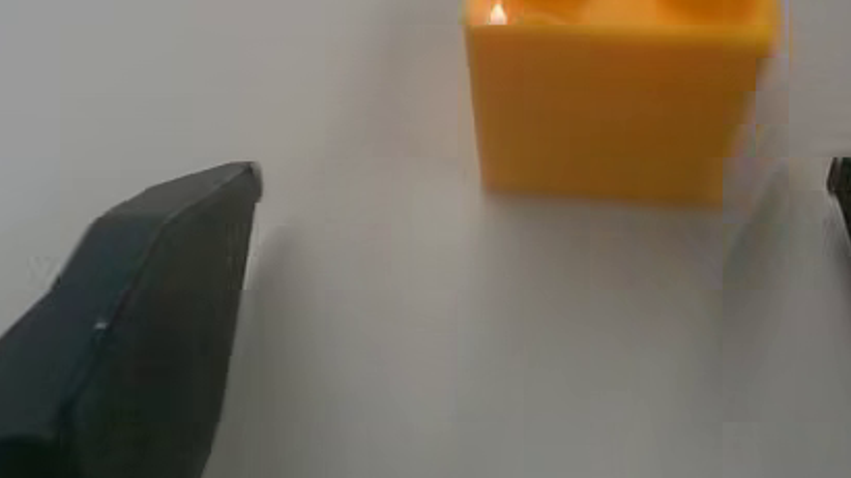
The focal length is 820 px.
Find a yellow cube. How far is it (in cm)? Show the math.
Position in the image: (622, 15)
Edge pixels: (466, 6), (779, 10)
Apparent size = sqrt((779 - 466)**2 + (10 - 6)**2) = 313 px
Real size ~ 3.2 cm
Distance = focal length * real size / apparent size = 820 * 3.2 / 313 = 8.4 cm
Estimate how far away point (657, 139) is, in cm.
9.5
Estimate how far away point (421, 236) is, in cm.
10.8
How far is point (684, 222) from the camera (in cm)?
10.7
